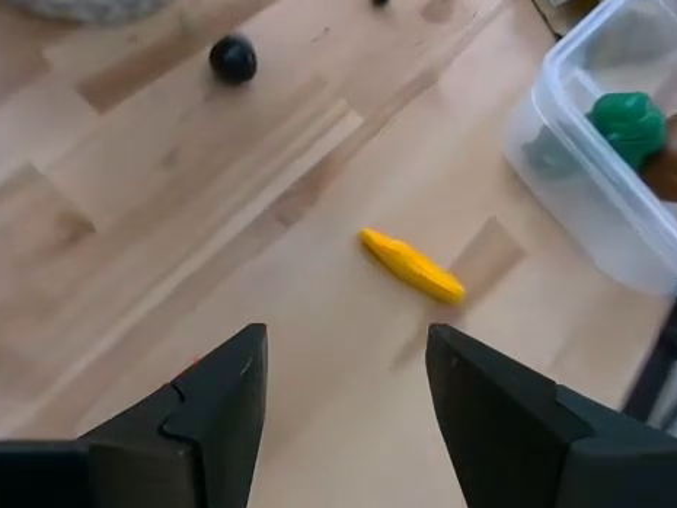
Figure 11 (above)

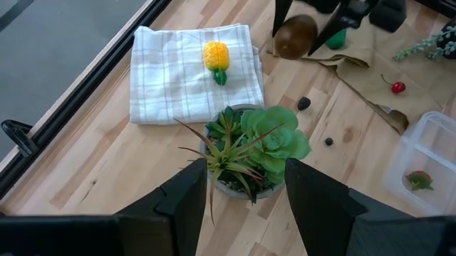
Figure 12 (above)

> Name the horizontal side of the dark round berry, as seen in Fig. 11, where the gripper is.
right
